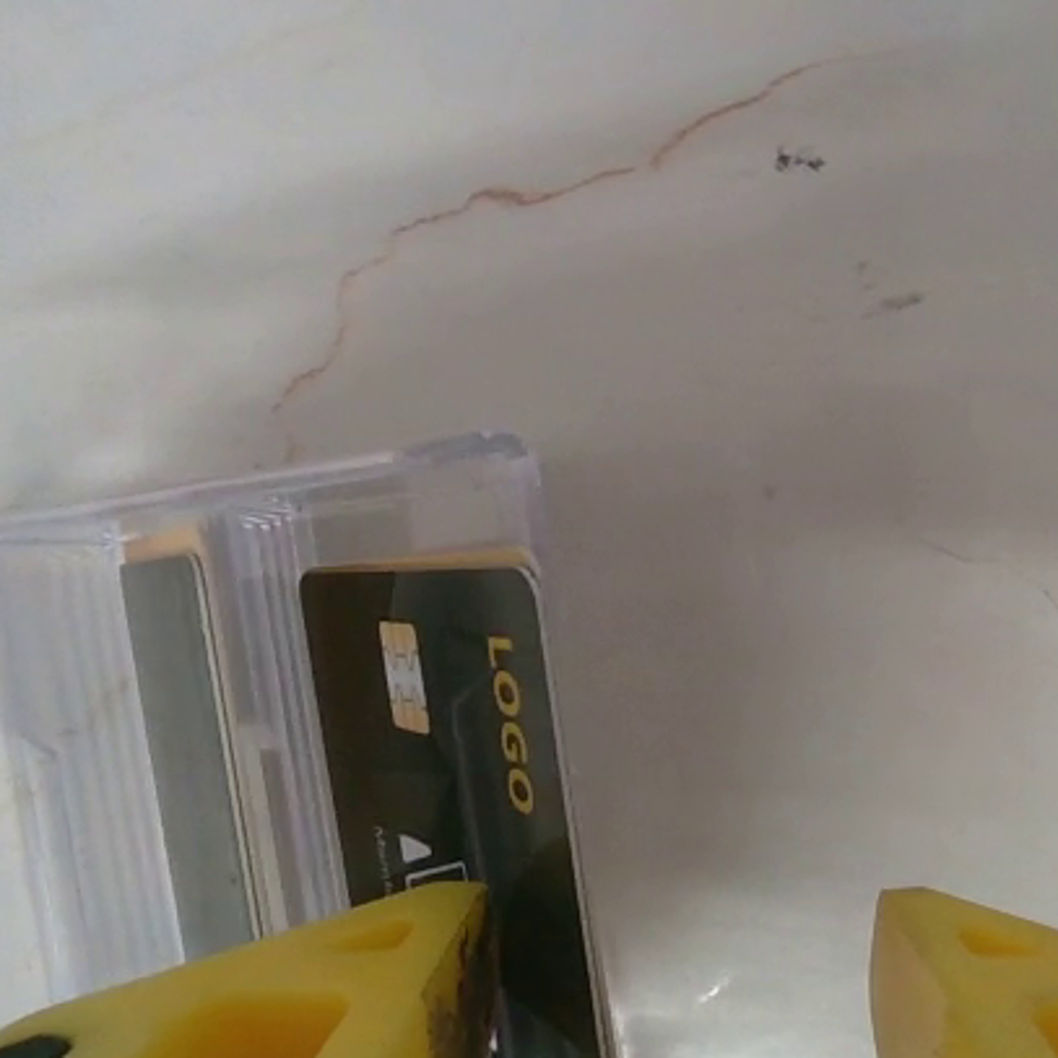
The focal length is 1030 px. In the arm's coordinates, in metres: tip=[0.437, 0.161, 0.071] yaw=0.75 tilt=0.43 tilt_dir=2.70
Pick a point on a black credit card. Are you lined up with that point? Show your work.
Black credit card: pixel (448, 723)
Where the gripper would land: (746, 774)
Gap right in the picture ≈ -0.026 m
Gap up in the picture ≈ 0.017 m
Picture right, in the arm's axes = (cos(yaw), sin(yaw)) = (cos(0.75), sin(0.75)) = (0.732, 0.682)
Picture up, in the arm's axes = (-sin(yaw), cos(yaw)) = (-0.682, 0.732)
Move = gap right * picture right + gap up * picture up = -0.026 * (0.732, 0.682) + 0.017 * (-0.682, 0.732) = (-0.031, -0.005) m
Target = tip + move = (0.437, 0.161) + (-0.031, -0.005) = (0.406, 0.156) m
Distance to move = sqrt((-0.031)^2 + (-0.005)^2) = 0.031 m
Lined up (within 0.02 m)? 0.031 >= 0.02, so no
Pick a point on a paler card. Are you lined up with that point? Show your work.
Paler card: pixel (170, 723)
Where the gripper would land: (746, 774)
Gap right in the picture ≈ -0.089 m
Gap up in the picture ≈ 0.005 m
Picture right, in the arm's axes = (cos(yaw), sin(yaw)) = (cos(0.75), sin(0.75)) = (0.732, 0.682)
Picture up, in the arm's axes = (-sin(yaw), cos(yaw)) = (-0.682, 0.732)
Move = gap right * picture right + gap up * picture up = -0.089 * (0.732, 0.682) + 0.005 * (-0.682, 0.732) = (-0.069, -0.057) m
Target = tip + move = (0.437, 0.161) + (-0.069, -0.057) = (0.368, 0.104) m
Distance to move = sqrt((-0.069)^2 + (-0.057)^2) = 0.089 m
Lined up (within 0.02 m)? 0.089 >= 0.02, so no
